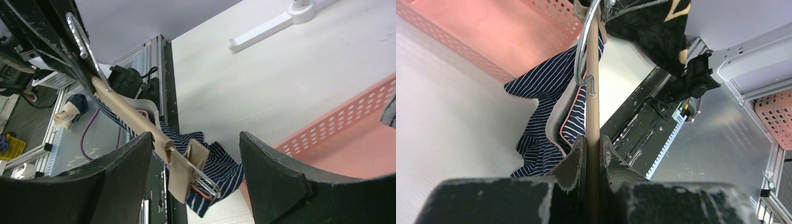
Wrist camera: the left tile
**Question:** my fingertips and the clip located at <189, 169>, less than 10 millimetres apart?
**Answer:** No.

